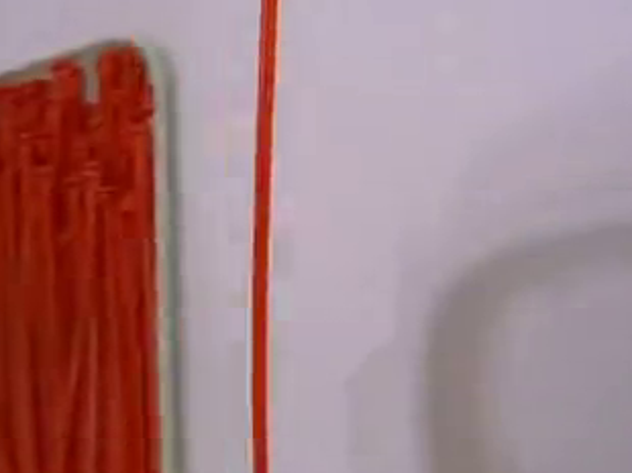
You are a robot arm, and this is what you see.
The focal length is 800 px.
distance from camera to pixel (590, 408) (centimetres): 29.3
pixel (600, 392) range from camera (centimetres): 29.2
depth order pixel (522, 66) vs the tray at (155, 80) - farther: tray at (155, 80)
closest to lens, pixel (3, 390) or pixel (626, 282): pixel (626, 282)
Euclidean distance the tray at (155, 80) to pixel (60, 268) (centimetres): 10.4
